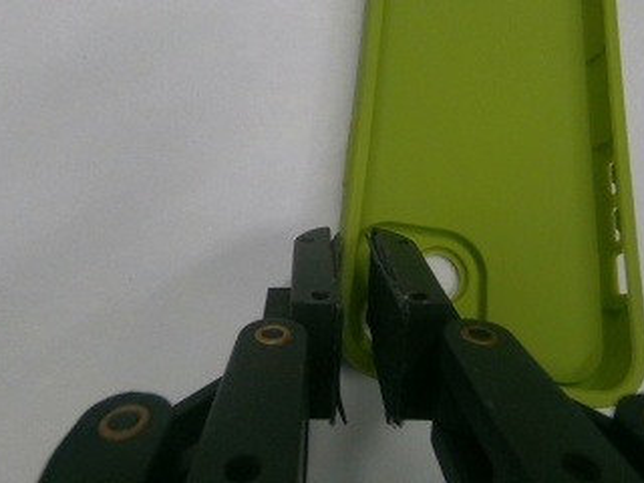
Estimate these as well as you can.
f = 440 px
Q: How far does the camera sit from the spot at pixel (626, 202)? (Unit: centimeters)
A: 10.2 centimeters
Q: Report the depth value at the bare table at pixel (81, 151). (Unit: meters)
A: 0.114 meters
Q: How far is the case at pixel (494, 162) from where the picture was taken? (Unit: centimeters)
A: 11.1 centimeters
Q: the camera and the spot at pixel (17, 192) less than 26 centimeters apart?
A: yes
